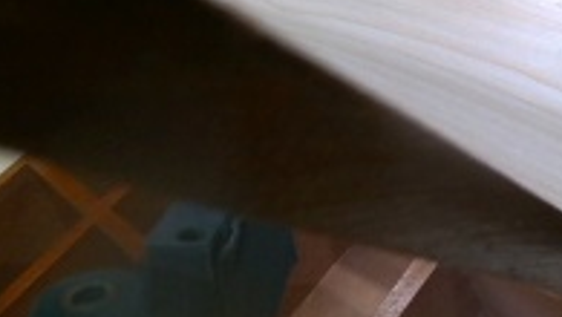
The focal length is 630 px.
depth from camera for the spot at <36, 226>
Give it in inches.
about 12 inches

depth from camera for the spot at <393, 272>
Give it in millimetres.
about 247 millimetres

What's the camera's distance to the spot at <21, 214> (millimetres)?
about 295 millimetres

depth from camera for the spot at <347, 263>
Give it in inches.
about 10 inches

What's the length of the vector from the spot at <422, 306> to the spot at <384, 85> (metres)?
about 0.15 metres

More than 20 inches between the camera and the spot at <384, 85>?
no

